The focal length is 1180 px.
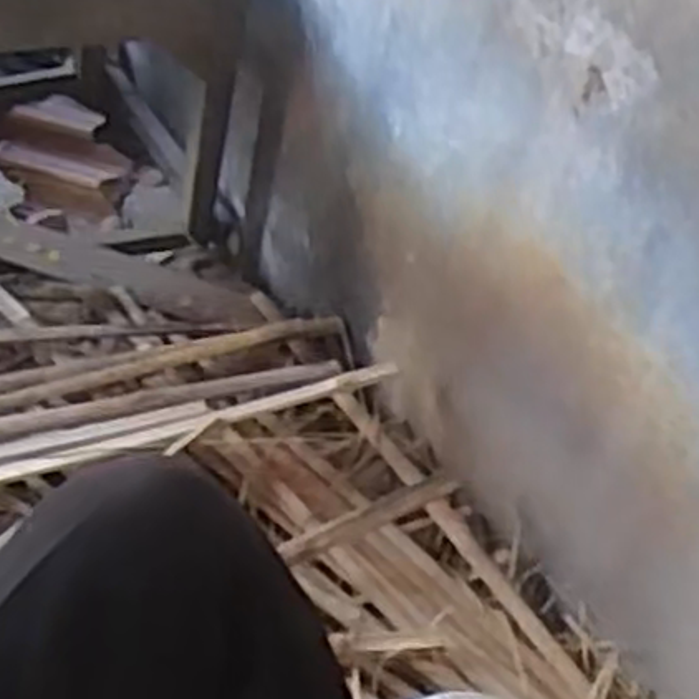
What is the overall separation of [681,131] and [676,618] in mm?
415

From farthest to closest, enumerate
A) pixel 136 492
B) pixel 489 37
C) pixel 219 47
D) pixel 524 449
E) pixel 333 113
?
pixel 219 47 > pixel 333 113 > pixel 524 449 > pixel 489 37 > pixel 136 492

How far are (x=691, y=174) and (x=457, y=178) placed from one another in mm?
282

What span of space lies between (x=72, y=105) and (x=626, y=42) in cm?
93.9

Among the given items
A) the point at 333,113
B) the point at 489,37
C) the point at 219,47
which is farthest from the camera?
the point at 219,47

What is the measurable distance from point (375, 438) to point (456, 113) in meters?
0.37

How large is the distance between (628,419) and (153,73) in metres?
0.78

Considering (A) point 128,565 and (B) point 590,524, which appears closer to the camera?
(A) point 128,565

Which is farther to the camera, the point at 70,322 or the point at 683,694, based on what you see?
the point at 70,322

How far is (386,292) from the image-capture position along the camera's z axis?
4.154 ft

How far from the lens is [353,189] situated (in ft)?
4.17

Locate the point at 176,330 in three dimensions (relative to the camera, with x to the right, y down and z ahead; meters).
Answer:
(-0.193, -0.021, 1.306)

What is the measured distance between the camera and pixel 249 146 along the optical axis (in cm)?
144.0

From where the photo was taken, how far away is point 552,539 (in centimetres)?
113.6

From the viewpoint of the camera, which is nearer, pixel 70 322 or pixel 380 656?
pixel 380 656

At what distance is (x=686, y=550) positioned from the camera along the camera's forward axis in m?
0.99

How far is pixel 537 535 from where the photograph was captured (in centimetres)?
115.0

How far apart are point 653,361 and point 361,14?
1.548ft

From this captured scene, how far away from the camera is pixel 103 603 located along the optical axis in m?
0.58

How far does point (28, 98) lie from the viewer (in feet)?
5.15

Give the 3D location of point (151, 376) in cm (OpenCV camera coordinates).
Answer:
(-20.8, 2.9, 122.7)

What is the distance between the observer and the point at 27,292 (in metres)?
1.35

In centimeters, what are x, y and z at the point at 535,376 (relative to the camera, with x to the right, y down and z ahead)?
(17.1, 2.4, 110.2)
